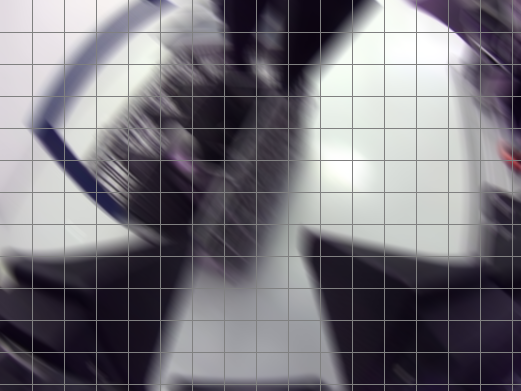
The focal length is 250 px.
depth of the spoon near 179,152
around 16.6 cm
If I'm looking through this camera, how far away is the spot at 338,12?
around 7.8 cm
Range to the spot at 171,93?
around 25.7 cm
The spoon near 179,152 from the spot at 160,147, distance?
around 4.3 cm
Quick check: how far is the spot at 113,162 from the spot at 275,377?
around 26.3 cm
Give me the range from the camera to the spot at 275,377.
around 18.4 cm
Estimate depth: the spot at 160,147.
around 19.6 cm
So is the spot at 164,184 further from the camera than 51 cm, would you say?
no
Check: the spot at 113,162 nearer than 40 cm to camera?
yes
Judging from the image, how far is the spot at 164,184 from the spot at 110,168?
around 6.7 cm
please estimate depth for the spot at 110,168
around 21.3 cm
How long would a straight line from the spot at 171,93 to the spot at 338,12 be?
around 22.9 cm
